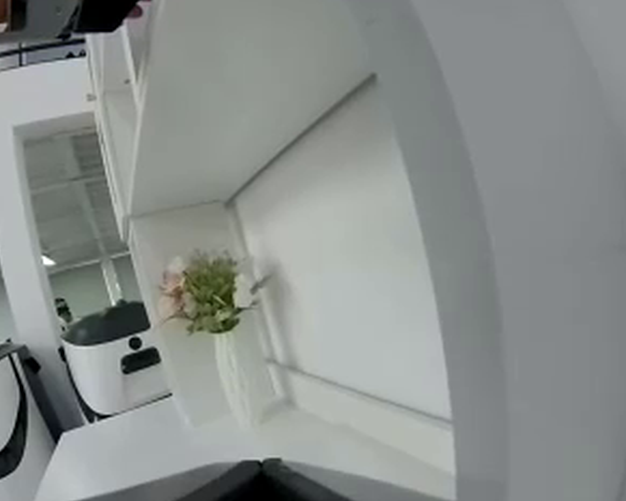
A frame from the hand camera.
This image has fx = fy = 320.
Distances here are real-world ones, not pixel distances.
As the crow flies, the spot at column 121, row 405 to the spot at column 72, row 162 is 91.5 in.
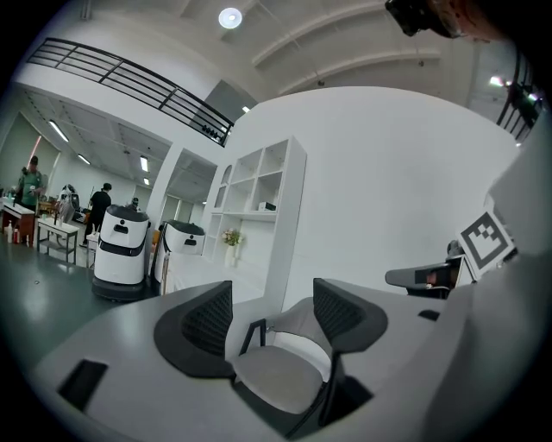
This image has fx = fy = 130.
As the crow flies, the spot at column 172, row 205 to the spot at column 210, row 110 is 204.1 in.
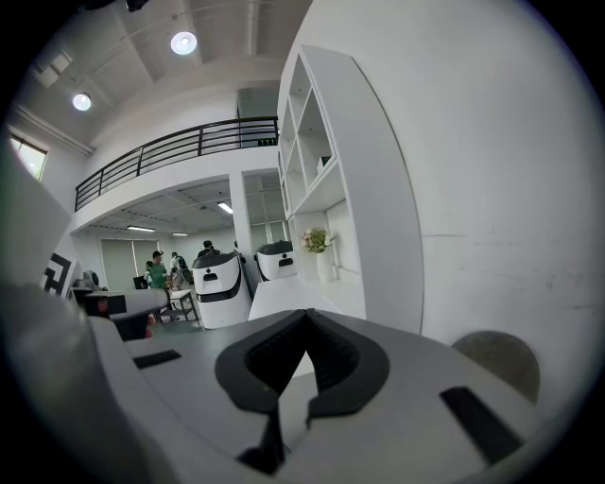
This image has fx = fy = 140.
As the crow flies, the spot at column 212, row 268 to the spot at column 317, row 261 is 45.4 in.
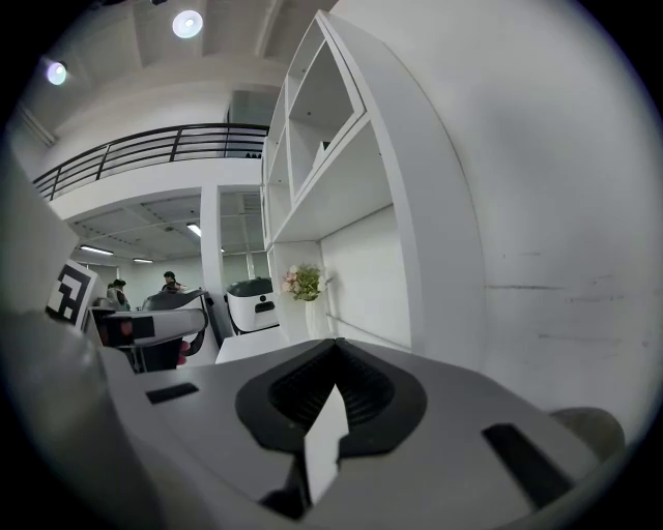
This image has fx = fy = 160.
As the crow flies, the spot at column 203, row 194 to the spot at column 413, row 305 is 95.7 in.
